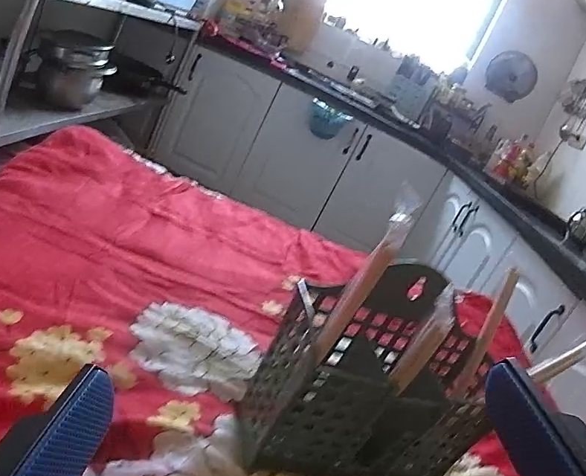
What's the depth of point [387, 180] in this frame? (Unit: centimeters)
Approximately 198.5 centimeters.
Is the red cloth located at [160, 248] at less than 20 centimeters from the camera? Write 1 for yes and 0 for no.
0
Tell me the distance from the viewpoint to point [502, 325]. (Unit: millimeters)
Approximately 720 millimeters.
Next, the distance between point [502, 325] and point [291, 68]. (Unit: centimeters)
Approximately 166.2 centimeters.
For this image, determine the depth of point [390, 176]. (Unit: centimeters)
Approximately 197.8 centimeters.
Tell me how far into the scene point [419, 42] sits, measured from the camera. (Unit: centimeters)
Approximately 233.9 centimeters.
